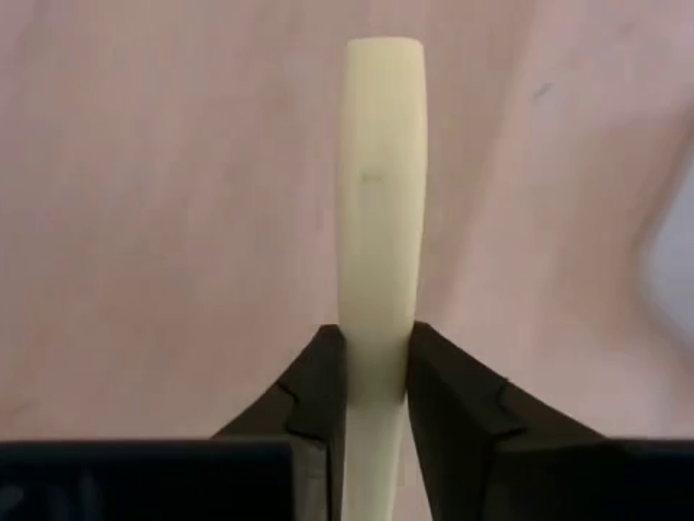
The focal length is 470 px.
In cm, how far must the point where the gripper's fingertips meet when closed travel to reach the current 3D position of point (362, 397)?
1.9

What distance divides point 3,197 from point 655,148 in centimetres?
27.5

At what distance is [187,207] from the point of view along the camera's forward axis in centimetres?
14.8

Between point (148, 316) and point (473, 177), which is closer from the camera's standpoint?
point (148, 316)

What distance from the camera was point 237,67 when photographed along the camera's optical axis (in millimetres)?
154

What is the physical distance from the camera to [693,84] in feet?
0.81

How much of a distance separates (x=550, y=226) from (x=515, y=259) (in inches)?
0.95

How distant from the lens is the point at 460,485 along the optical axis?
68mm

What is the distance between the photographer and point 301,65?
0.16 metres

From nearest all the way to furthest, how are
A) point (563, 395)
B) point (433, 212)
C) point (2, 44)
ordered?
point (2, 44)
point (433, 212)
point (563, 395)

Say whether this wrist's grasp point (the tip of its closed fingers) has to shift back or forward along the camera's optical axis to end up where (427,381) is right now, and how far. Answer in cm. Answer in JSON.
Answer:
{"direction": "back", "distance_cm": 2.9}

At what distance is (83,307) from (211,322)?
39 mm

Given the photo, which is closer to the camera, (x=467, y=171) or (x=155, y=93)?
(x=155, y=93)

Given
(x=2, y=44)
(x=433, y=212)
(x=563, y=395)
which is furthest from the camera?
(x=563, y=395)

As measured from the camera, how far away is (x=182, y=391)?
0.486 ft

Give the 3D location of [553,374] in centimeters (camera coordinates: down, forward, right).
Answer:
(5.1, 21.2, 9.2)

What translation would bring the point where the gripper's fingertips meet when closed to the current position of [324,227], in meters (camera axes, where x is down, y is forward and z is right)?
(-0.031, 0.058, -0.014)

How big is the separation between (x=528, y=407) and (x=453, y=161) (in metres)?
0.14

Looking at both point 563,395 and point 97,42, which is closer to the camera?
point 97,42

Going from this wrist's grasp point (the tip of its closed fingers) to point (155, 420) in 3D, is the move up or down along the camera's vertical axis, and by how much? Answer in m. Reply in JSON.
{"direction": "down", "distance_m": 0.032}

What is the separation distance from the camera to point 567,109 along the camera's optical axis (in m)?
0.21

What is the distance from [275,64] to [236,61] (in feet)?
0.04

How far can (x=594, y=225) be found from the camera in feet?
0.72

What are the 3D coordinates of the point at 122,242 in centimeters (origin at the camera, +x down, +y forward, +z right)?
(-0.6, 14.0, -6.9)

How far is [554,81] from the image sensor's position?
0.683ft

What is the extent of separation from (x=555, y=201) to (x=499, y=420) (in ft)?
0.56

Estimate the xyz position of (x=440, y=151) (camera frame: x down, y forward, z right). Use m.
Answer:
(-0.043, 0.186, 0.037)
